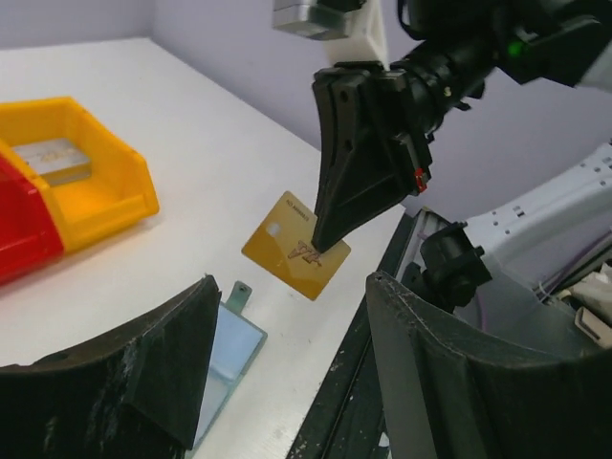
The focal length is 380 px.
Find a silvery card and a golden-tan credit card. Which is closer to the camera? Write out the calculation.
Silvery card: at (43, 158), depth ≈ 45.3 cm
Golden-tan credit card: at (291, 247), depth ≈ 27.5 cm
Compare the depths: 27.5 < 45.3
Closer to the camera: golden-tan credit card
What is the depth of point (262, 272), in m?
0.504
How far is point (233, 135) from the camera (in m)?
0.714
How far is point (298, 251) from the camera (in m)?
0.279
